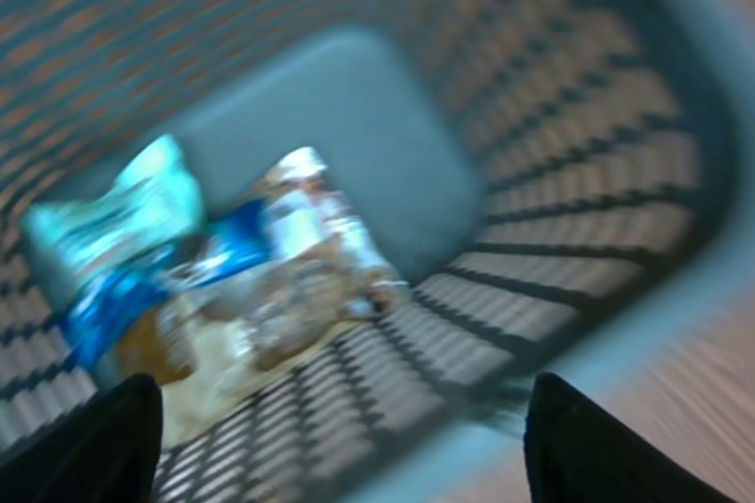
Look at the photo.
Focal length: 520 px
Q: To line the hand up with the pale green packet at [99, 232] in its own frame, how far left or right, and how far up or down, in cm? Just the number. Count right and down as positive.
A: -18.3, 11.2
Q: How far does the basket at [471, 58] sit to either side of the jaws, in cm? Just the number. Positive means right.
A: 9.1
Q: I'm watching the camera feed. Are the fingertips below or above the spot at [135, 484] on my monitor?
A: above
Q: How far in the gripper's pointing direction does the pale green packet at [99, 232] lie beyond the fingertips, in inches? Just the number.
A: 11.0
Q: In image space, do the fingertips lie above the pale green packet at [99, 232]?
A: no
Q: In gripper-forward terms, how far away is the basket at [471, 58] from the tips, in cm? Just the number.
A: 29.5
